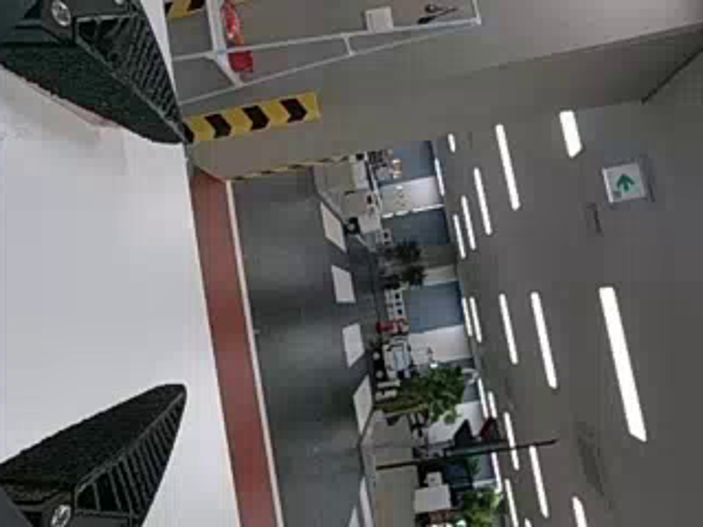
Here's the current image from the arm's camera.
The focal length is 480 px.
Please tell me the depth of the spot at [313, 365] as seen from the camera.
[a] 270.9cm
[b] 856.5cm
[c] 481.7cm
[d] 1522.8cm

c

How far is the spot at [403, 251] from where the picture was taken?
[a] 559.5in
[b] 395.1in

b

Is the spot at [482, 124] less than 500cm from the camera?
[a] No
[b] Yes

b

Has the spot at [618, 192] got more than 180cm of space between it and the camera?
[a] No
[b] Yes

b

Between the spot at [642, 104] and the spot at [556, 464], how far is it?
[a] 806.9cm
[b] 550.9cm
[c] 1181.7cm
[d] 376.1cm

b

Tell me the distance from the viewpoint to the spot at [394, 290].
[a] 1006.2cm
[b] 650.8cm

a

